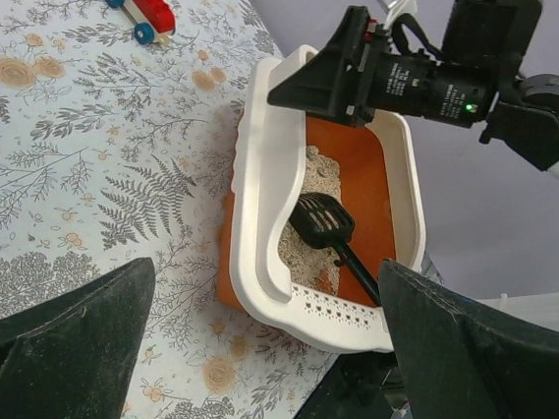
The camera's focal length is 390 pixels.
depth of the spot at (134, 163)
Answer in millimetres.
474
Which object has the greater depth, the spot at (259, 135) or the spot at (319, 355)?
spot at (319, 355)
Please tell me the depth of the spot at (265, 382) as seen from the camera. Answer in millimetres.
472
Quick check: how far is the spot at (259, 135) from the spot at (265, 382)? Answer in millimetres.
304
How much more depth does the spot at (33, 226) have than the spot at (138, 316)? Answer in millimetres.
245
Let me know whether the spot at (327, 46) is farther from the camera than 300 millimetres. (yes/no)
yes
